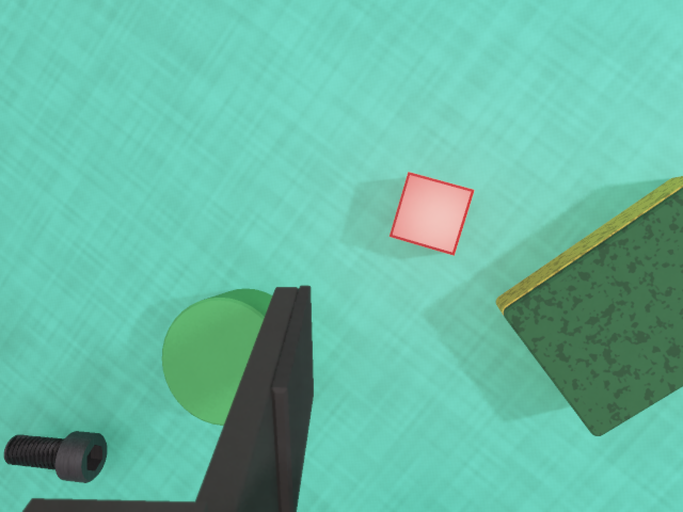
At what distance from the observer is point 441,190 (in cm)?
22.6

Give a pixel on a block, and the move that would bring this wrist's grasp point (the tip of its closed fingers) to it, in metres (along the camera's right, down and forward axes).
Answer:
(431,213), offset (0.007, -0.035, 0.126)

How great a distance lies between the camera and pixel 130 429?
293mm

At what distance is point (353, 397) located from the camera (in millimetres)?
268

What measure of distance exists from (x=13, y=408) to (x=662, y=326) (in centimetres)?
33.0

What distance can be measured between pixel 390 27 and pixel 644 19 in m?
0.111

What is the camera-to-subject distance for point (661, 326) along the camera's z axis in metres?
0.205

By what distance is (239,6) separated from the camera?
0.874ft

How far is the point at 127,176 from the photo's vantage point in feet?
0.930

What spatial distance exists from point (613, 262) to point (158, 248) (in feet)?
0.707

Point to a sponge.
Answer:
(645,297)

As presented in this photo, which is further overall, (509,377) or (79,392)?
(79,392)

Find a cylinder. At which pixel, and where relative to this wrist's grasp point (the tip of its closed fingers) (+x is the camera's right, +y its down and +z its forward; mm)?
[212,351], offset (-89, 27, 142)

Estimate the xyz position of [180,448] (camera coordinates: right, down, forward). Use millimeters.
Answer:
(-86, 103, 288)

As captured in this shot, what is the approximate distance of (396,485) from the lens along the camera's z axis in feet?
0.877

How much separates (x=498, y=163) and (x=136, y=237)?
188 mm

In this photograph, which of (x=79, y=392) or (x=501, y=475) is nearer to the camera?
(x=501, y=475)

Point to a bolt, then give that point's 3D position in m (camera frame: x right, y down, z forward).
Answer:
(60, 454), at (-0.143, 0.101, 0.274)

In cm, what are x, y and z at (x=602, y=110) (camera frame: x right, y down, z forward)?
(11.7, -6.5, 23.9)

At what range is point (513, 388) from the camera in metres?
0.254
